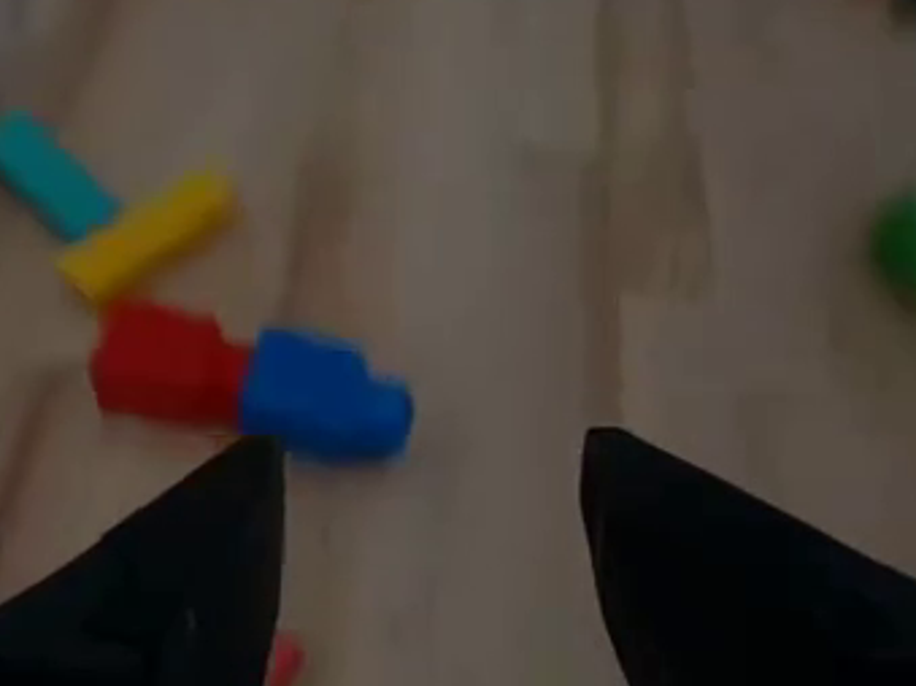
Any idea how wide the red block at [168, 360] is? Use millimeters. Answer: 50
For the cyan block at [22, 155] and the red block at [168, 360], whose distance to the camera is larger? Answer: cyan block
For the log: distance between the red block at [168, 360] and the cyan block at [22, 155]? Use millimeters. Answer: 128
